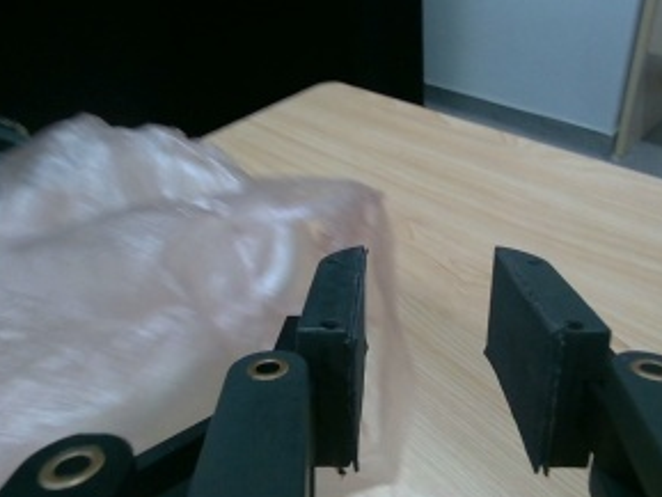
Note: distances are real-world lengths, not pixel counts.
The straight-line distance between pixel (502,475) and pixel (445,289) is 13.2 centimeters.
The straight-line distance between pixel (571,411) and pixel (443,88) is 188.8 centimeters.
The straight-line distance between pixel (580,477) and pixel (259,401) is 22.5 centimeters.
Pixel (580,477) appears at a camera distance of 22.4 centimeters.
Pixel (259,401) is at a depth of 6.3 centimeters.
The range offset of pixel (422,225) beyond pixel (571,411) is 32.4 centimeters.
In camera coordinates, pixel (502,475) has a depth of 23.3 centimeters.
